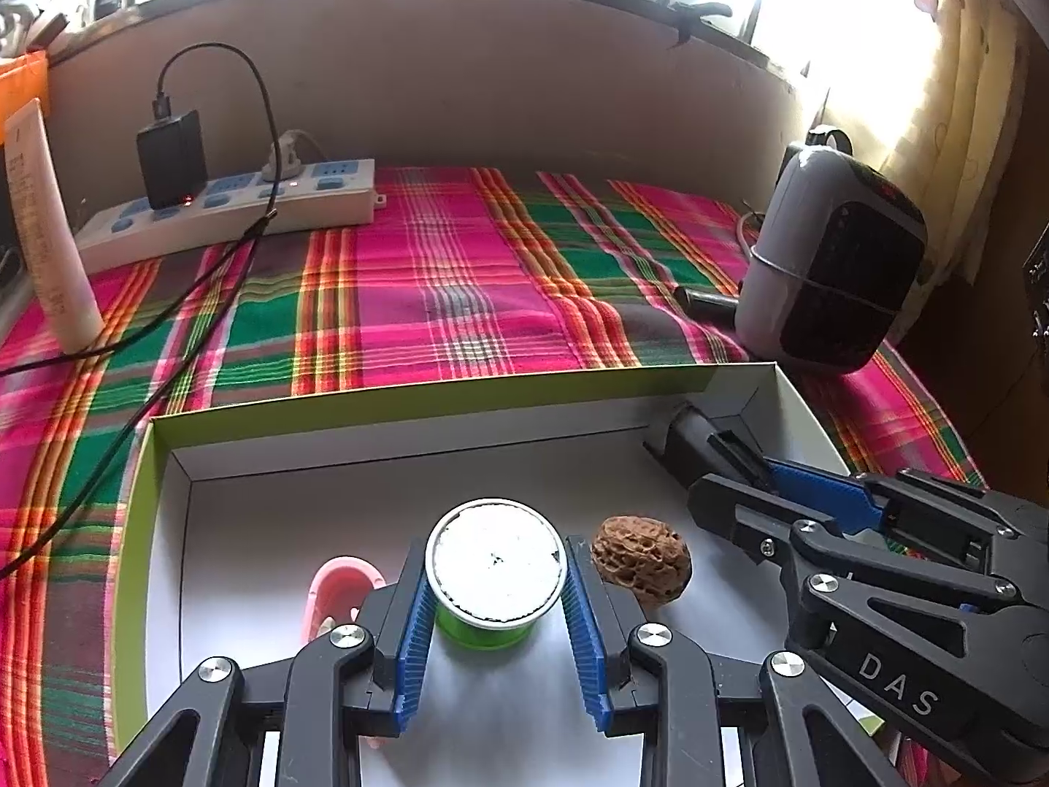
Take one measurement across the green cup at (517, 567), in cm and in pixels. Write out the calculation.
Physical size ≈ 3.4 cm
Edge pixels: (429, 588), (566, 556)
Apparent size = √((566 - 429)² + (588 - 556)²) = 141 px
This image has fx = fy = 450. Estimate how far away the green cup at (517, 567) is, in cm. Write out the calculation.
Depth = focal length × physical size / apparent size = 450 × 3.4 / 141 = 10.9 cm
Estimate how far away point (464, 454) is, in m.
0.16
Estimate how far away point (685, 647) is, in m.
0.07
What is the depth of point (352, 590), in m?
0.11
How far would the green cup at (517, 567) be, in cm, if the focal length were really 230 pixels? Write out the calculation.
Depth = focal length × physical size / apparent size = 230 × 3.4 / 141 = 5.5 cm
